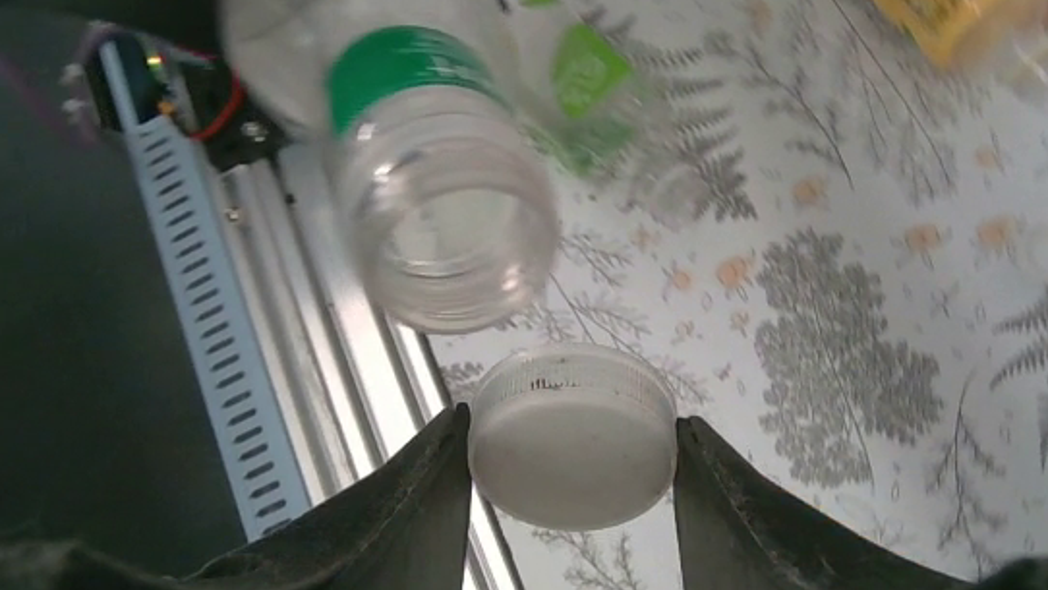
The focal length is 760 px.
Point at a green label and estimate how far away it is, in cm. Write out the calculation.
Position in the image: (397, 59)
Endpoints: (327, 87), (479, 58)
Size in pixels = √((479 - 327)² + (87 - 58)²) = 155 px
Actual size ≈ 3.1 cm
Depth = focal length × actual size / size in pixels = 760 × 3.1 / 155 = 15.2 cm
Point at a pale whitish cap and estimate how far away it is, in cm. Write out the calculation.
Position in the image: (573, 445)
Endpoints: (470, 437), (675, 437)
Size in pixels = 675 - 470 = 205 px
Actual size ≈ 3.7 cm
Depth = focal length × actual size / size in pixels = 760 × 3.7 / 205 = 13.7 cm
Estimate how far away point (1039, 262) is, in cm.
37.7
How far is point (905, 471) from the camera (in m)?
0.367
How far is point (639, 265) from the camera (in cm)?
40.9
